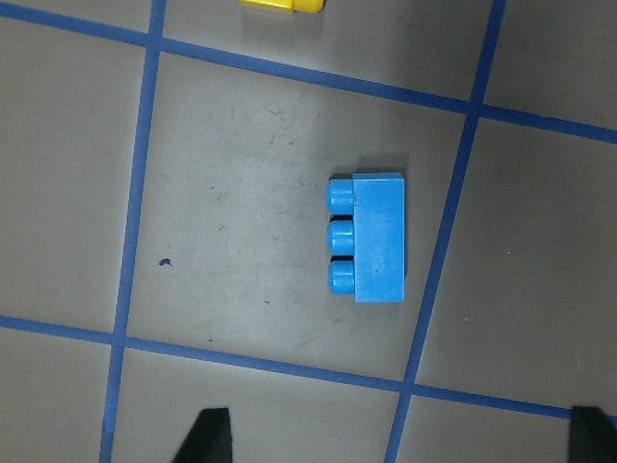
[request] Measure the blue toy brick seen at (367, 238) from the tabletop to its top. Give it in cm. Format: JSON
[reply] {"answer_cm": 3.2}
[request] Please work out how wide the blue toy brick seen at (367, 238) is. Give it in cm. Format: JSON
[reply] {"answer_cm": 5.7}
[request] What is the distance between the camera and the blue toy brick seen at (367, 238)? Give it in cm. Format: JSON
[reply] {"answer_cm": 40.9}
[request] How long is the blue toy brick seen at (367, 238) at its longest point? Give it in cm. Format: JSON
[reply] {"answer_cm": 9.7}
